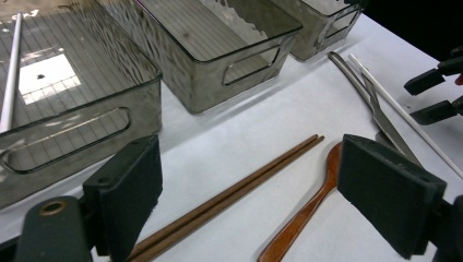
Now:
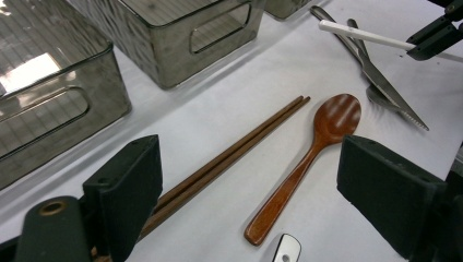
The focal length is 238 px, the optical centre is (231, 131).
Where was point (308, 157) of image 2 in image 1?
[320, 194]
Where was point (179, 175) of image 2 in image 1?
[201, 196]
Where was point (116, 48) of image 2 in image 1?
hidden
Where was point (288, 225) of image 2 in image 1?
[298, 257]
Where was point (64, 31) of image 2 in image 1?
[109, 50]
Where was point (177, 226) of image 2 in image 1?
[195, 246]
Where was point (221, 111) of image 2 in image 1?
[242, 140]
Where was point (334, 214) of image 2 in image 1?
[341, 251]
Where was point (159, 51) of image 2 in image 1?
[197, 82]
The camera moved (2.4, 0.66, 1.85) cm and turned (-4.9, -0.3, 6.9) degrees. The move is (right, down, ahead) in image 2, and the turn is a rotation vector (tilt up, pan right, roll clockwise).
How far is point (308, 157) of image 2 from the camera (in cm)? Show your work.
Same point in image 1: (320, 194)
Lens distortion: small
Without the rotation = (320, 194) rotated by (4.9, 0.3, -6.9) degrees = (326, 162)
Disparity in x = 326 − 308 = 18 px
Pixels from centre = 326 − 231 = 95 px
Depth = (focal length × move right − pixels from centre × move ahead) ÷ disparity = (238 × 2.4 − 95 × 1.85) ÷ 18 = (571.2 − 175.75) ÷ 18 = 395.45 ÷ 18 = 22.0 cm
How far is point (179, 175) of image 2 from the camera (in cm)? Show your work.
Same point in image 1: (201, 196)
Lens distortion: small
Without the rotation = (201, 196) rotated by (4.9, 0.3, -6.9) degrees = (209, 178)
Disparity in x = 209 − 179 = 30 px
Pixels from centre = 209 − 231 = -22 px
Depth = (focal length × move right − pixels from centre × move ahead) ÷ disparity = (238 × 2.4 − (-22) × 1.85) ÷ 30 = (571.2 − (-40.7)) ÷ 30 = 611.9 ÷ 30 = 20.4 cm
